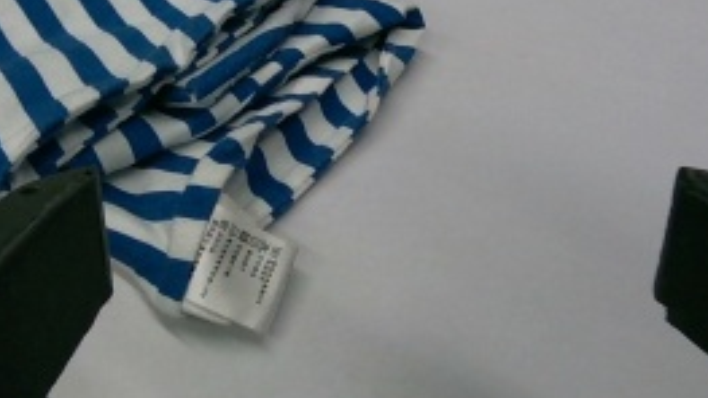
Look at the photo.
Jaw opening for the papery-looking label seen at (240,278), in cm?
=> I'd estimate 2.4 cm.
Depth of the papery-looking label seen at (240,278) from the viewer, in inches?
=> 5.8 in or so.
